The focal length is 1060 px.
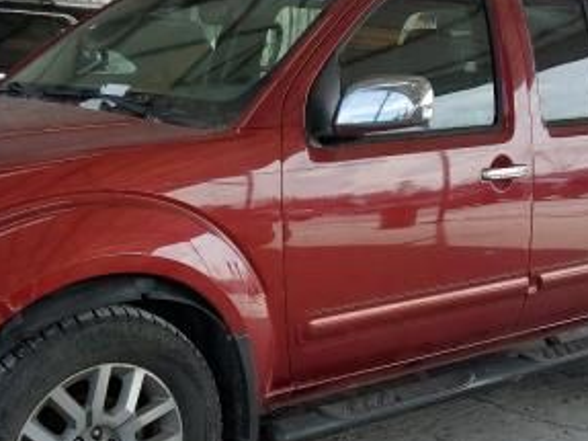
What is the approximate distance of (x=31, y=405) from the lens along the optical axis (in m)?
2.56

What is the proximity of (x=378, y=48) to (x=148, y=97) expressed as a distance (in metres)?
0.75

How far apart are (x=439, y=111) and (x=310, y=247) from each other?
2.38 ft

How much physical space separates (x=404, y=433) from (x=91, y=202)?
78.7 inches

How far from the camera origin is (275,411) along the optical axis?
3303 mm

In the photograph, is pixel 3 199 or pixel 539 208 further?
pixel 539 208

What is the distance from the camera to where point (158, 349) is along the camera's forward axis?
2.79 metres

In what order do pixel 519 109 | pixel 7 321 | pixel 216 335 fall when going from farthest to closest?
1. pixel 519 109
2. pixel 216 335
3. pixel 7 321

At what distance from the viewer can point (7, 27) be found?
772cm

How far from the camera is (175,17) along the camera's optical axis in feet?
12.3

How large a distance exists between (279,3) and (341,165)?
25.9 inches

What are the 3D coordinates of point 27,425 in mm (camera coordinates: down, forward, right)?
(509, 2589, -662)

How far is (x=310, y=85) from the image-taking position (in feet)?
10.4

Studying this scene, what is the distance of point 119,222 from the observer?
2.68 meters

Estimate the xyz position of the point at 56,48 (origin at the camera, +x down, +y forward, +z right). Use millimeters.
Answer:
(-656, 4056, -909)

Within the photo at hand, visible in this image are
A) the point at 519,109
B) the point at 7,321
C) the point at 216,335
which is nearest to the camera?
the point at 7,321

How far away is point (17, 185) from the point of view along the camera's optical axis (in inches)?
102

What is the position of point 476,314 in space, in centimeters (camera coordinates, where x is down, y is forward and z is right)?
(33, 374, 64)

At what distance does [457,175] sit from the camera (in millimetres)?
3501

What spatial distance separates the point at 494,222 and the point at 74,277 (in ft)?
5.35

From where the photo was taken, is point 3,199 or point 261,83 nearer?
point 3,199

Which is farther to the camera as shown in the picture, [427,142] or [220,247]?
[427,142]

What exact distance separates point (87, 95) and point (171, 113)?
1.47ft
